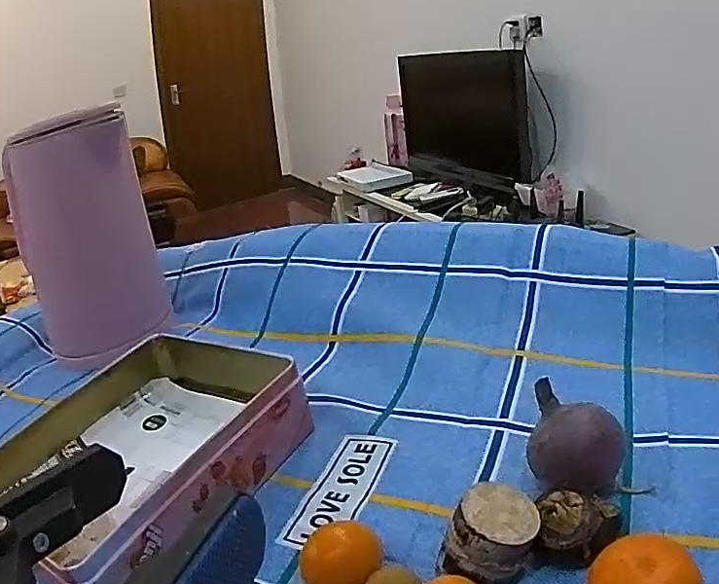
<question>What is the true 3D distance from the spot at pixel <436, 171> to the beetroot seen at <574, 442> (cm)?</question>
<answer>~215.4cm</answer>
